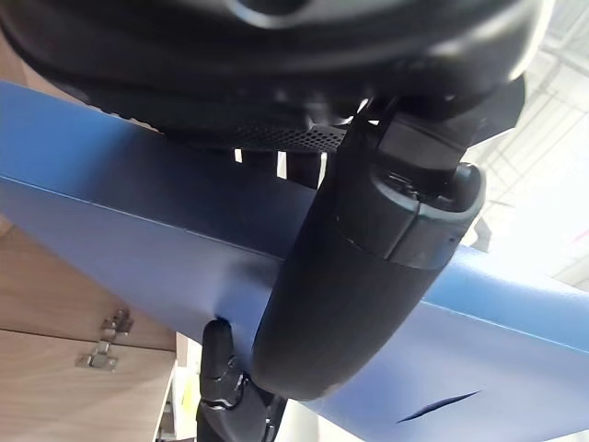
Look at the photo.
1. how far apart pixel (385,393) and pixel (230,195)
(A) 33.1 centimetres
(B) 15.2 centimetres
(B)
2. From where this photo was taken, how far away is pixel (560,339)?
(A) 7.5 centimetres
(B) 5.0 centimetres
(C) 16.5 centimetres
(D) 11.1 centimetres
(D)
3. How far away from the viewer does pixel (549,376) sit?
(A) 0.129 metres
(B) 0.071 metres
(A)
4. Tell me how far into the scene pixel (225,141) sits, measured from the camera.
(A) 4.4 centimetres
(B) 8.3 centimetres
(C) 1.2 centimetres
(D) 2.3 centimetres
(B)
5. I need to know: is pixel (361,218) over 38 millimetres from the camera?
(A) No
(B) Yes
(B)
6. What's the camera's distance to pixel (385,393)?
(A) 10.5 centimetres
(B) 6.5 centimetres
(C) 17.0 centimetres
(C)
